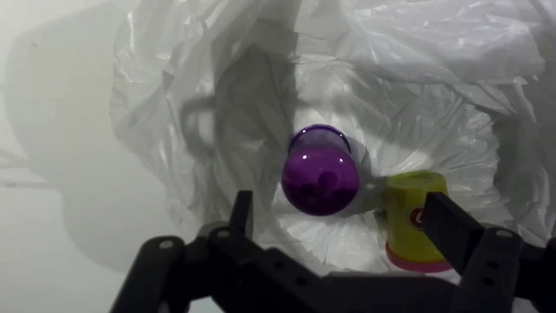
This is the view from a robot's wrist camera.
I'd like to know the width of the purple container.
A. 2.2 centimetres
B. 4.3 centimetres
B.
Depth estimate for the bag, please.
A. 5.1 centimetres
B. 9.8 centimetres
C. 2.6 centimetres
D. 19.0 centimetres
D.
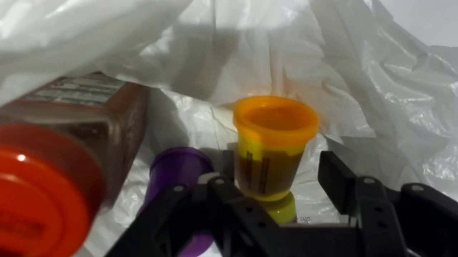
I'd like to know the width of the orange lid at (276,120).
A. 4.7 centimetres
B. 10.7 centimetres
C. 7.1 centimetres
A.
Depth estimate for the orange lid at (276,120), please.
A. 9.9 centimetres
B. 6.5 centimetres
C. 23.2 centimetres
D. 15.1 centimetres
D.
